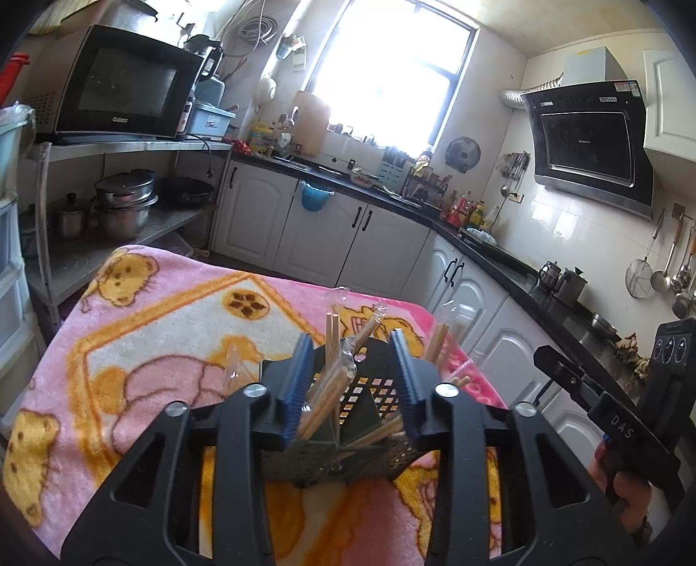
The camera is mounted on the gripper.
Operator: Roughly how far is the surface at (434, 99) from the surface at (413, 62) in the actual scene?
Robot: 0.38 m.
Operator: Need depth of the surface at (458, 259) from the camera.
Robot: 1.18 m.
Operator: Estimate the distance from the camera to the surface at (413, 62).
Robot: 1.64 m.
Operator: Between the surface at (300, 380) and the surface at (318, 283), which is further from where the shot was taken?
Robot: The surface at (318, 283).
